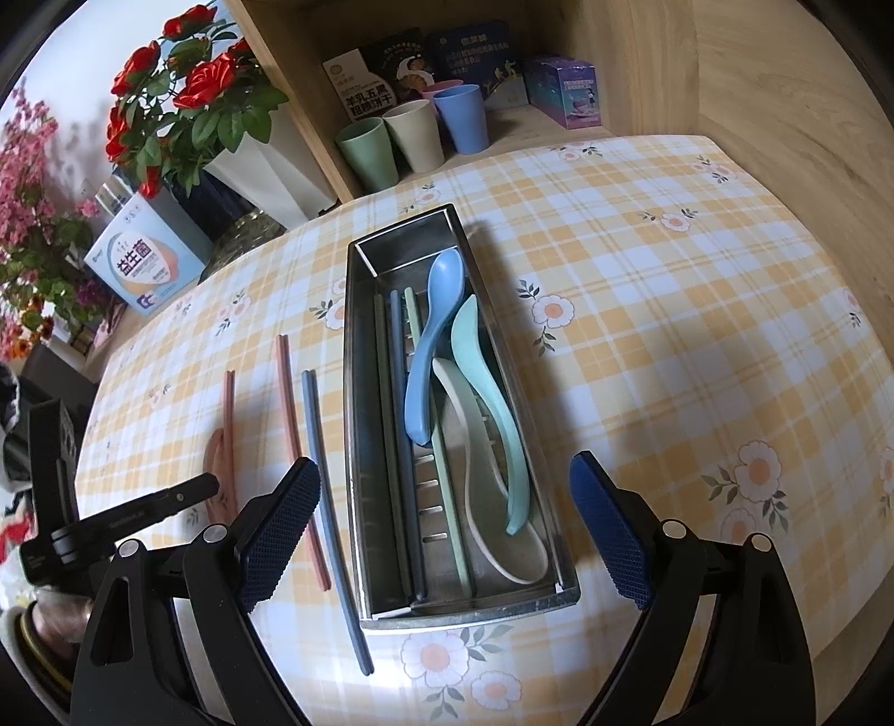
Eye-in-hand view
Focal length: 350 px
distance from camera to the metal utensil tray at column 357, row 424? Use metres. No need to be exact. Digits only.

0.19

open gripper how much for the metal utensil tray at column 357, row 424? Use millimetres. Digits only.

96

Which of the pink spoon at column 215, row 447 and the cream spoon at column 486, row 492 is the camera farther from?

pink spoon

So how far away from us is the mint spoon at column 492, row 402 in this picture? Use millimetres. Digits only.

187

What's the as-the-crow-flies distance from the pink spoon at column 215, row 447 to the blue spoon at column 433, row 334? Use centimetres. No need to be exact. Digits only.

23

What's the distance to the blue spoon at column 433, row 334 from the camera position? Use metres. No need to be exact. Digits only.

0.22

